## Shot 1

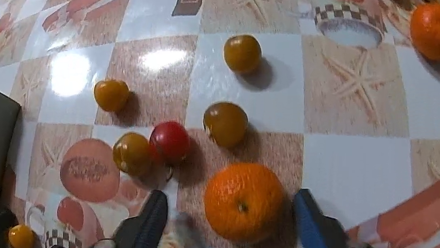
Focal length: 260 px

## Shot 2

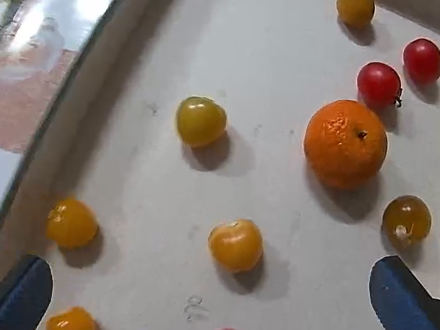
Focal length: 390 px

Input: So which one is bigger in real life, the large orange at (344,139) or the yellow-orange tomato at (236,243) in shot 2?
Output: large orange
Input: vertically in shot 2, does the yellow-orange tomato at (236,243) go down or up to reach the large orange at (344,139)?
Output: up
